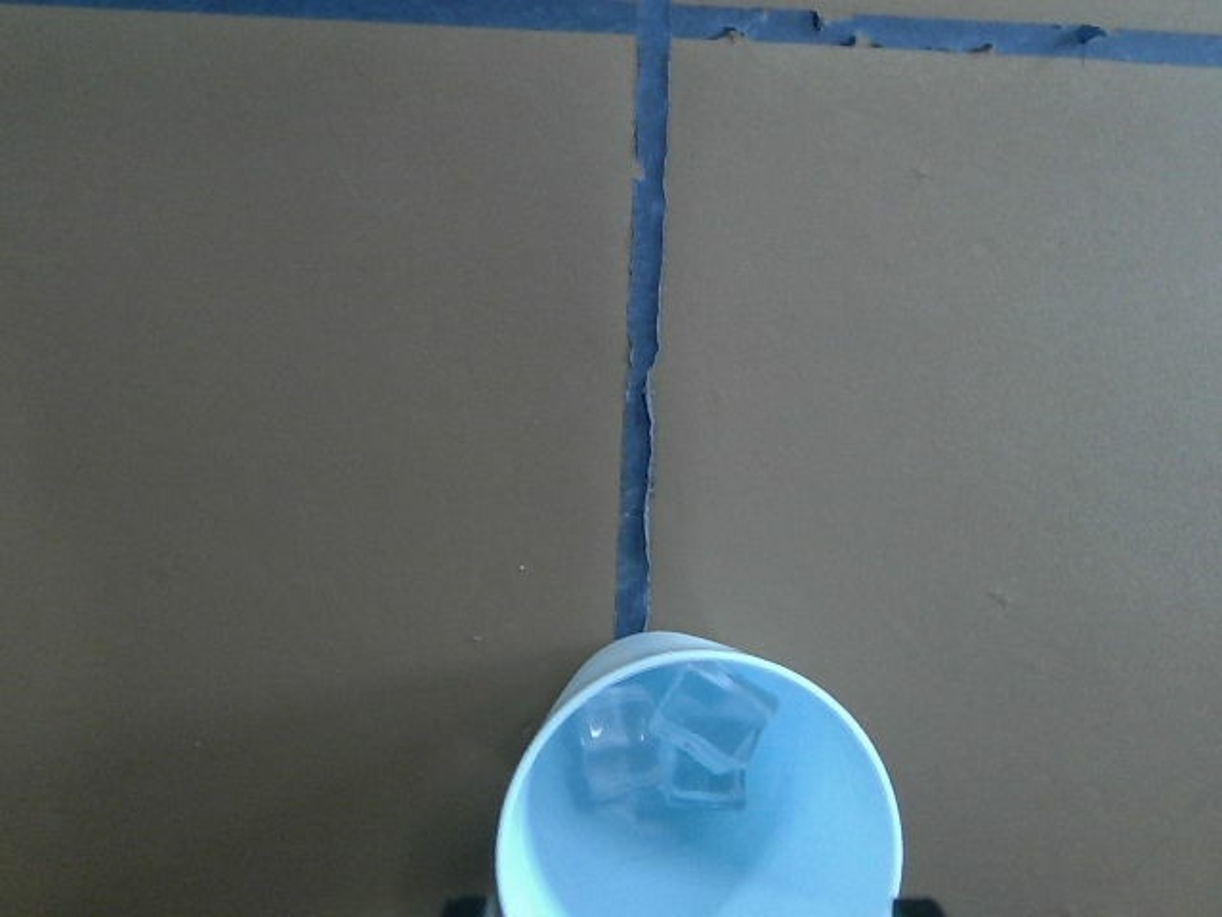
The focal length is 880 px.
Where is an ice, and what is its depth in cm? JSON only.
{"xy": [711, 715], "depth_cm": 23.7}
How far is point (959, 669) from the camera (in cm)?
25.3
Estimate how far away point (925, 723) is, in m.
0.252
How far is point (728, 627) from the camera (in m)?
0.251
